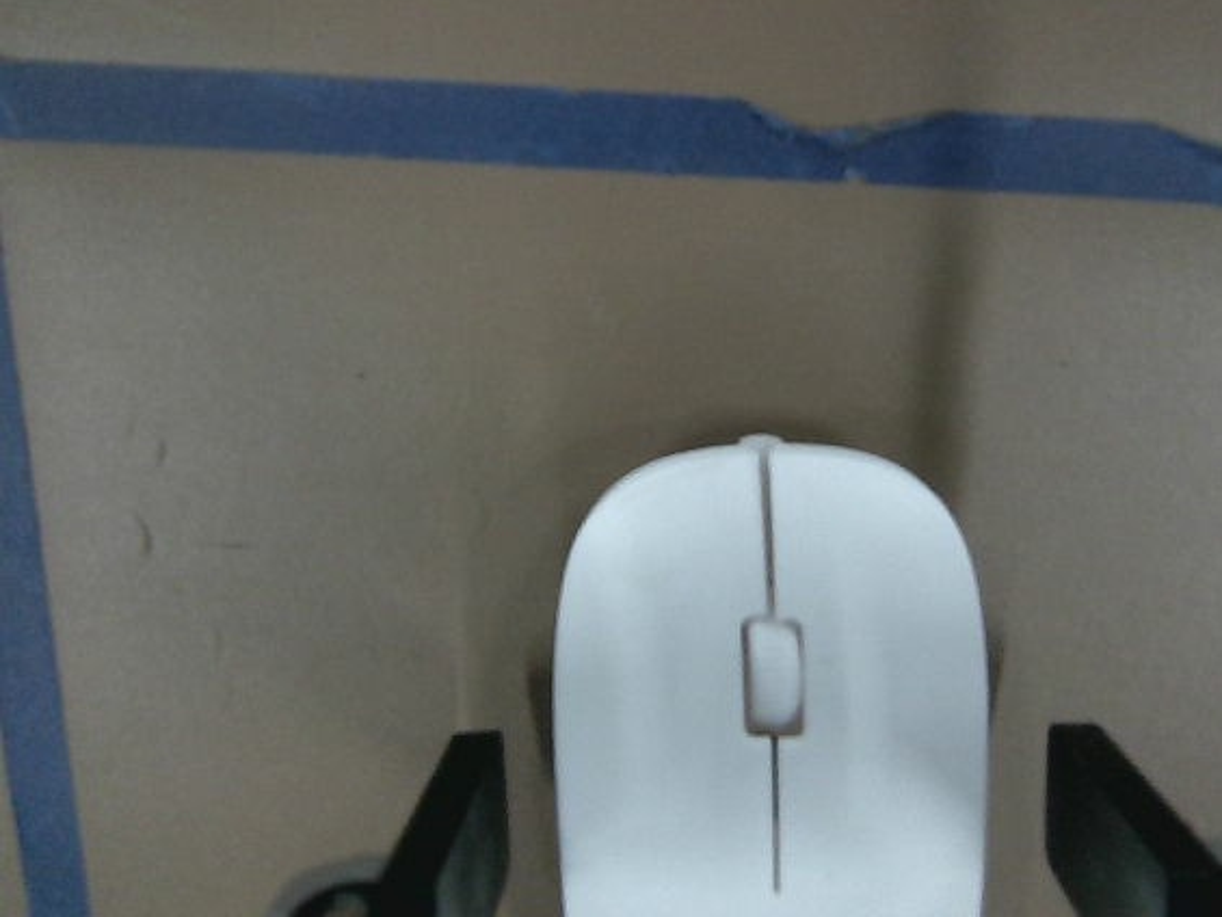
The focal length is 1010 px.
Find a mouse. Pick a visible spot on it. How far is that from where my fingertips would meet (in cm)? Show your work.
Where the fingertips would meet: at (770, 760), depth ≈ 16.0 cm
Mouse: at (771, 706), depth ≈ 12.7 cm
Forward = object depth − fingertip depth = 12.7 − 16.0 = -3.3 cm
Right of the fingertips ≈ -0.2 cm
Down from the fingertips ≈ -1.9 cm
Distance = √(forward² + right² + down²) = √((-3.3)² + (-0.2)² + (-1.9)²) = 3.8 cm
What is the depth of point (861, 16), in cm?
12.7
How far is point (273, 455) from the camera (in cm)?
14.2
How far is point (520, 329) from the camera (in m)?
0.14
